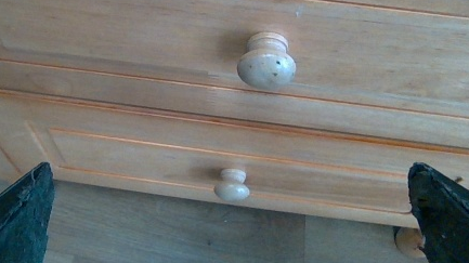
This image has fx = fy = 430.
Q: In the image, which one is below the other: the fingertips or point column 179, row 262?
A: point column 179, row 262
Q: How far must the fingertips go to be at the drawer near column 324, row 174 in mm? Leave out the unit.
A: 221
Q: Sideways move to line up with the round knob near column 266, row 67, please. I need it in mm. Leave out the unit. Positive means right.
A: 24
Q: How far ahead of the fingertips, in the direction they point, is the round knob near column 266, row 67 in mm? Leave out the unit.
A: 80
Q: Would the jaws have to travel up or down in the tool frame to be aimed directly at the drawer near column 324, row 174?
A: down
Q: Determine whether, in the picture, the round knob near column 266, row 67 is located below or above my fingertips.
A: above
